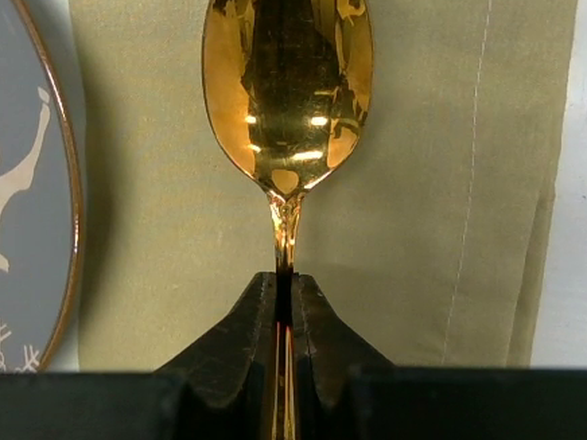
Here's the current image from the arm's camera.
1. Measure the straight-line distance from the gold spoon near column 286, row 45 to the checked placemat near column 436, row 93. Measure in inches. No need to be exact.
I'd say 2 in.
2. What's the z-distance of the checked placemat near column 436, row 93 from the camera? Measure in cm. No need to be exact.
Approximately 16 cm.
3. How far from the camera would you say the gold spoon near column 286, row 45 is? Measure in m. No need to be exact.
The camera is 0.12 m from the gold spoon near column 286, row 45.
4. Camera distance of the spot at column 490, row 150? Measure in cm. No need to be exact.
Maybe 16 cm.
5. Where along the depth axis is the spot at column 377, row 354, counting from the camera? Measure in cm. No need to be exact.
Approximately 9 cm.
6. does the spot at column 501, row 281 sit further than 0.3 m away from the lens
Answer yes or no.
no
